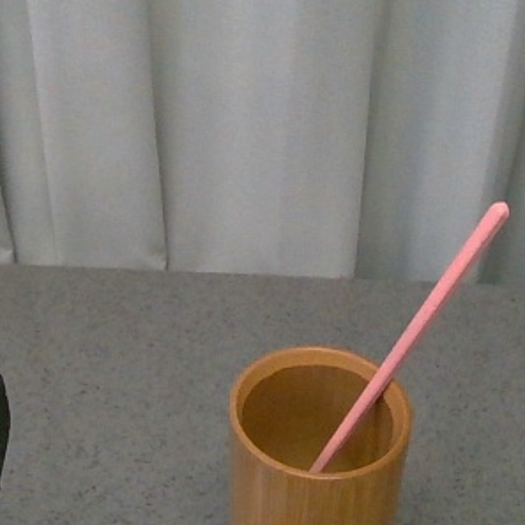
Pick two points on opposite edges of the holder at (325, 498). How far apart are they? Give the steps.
True size ~ 7.3 cm
Endpoints: (232, 498), (396, 498)
Apparent size = 396 - 232 = 164 px
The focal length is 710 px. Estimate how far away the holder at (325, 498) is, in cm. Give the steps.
Depth = focal length * true size / apparent size = 710 * 7.3 / 164 = 31.6 cm
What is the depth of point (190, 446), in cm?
46.2
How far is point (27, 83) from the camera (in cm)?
57.4
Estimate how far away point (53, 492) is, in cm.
43.1
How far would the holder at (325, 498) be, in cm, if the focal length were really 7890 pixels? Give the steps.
Depth = focal length * true size / apparent size = 7890 * 7.3 / 164 = 351.2 cm
